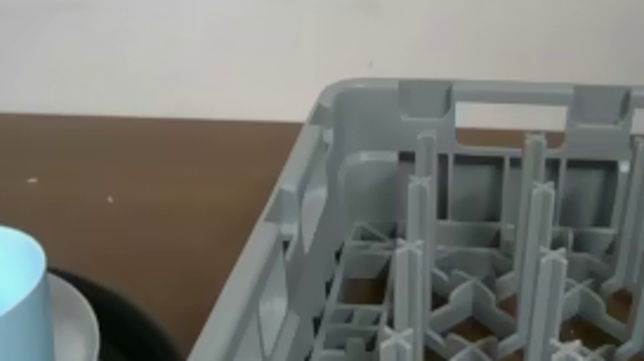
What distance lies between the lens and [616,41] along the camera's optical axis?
1.875 ft

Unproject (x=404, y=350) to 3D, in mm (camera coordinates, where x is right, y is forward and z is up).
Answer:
(30, 273, -61)

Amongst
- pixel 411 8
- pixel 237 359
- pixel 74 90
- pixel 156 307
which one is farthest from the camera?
pixel 74 90

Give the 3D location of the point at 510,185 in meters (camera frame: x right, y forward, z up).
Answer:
(0.111, 0.442, -0.003)

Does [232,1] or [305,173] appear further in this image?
[232,1]

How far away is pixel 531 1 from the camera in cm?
56.9

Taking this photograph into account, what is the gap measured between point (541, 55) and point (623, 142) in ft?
0.604

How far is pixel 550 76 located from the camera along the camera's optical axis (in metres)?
0.592

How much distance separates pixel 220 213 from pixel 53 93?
24.8 centimetres

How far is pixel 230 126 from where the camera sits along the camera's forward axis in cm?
64.6

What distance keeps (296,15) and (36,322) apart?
374mm

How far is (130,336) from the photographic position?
14.95 inches

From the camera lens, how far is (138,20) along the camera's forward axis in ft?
2.071

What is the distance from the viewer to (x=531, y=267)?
38.0cm

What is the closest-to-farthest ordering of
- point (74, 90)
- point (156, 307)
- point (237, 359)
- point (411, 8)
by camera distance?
point (237, 359) → point (156, 307) → point (411, 8) → point (74, 90)

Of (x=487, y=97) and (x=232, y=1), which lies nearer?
(x=487, y=97)

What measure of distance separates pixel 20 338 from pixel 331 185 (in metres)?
0.178

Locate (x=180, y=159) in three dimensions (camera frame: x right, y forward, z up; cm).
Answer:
(-10.6, 59.4, 1.6)

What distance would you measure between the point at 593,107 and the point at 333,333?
7.43 inches

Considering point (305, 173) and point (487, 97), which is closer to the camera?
point (305, 173)

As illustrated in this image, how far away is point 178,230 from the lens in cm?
49.9

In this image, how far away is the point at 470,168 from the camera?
0.448 m

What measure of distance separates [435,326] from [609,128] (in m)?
0.151
